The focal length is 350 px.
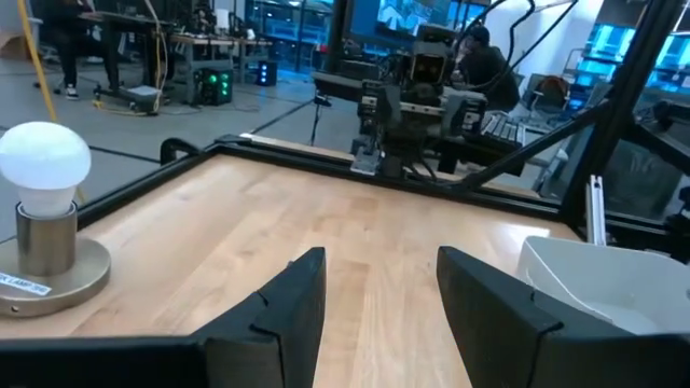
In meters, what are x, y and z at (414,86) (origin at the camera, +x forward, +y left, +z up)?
(0.503, -0.096, 0.160)

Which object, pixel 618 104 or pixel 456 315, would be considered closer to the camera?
pixel 456 315

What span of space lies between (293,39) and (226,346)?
5.87 metres

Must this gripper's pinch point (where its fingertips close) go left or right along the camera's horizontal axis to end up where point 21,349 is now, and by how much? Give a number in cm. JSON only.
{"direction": "left", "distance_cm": 4.3}

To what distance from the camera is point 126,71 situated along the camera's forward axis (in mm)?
4471

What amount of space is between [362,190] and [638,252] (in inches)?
16.73

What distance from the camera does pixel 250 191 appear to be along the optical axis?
59.9cm

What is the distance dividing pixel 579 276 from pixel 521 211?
0.28 metres

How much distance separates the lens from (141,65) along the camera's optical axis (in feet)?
14.56

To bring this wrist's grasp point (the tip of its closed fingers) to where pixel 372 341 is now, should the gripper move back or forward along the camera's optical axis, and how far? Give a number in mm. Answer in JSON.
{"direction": "forward", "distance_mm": 228}

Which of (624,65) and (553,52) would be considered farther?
(553,52)

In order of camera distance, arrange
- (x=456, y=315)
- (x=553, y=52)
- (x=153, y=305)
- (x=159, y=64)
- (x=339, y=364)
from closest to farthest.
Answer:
(x=456, y=315)
(x=339, y=364)
(x=153, y=305)
(x=553, y=52)
(x=159, y=64)

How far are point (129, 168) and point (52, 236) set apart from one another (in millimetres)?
2792

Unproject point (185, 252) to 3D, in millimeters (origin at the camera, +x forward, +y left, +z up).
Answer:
(414, 193, -66)

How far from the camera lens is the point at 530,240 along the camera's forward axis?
1.361 feet

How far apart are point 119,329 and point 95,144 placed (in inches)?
132.33

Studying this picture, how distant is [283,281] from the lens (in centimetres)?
8.0

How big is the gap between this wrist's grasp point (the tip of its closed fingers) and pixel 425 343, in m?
0.28

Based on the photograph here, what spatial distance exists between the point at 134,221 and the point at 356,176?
403 millimetres

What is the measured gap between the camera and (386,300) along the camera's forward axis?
1.300 feet

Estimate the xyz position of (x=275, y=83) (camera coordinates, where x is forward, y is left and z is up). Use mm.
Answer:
(5594, 1162, 1834)

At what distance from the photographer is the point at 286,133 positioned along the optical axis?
380.1 centimetres

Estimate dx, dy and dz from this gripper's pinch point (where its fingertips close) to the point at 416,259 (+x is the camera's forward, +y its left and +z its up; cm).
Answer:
(37.4, -8.5, -6.6)

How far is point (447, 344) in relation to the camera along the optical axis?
349mm

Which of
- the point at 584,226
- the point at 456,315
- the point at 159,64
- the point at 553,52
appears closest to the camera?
the point at 456,315

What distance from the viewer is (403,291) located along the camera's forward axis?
0.42m

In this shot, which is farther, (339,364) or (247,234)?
(247,234)
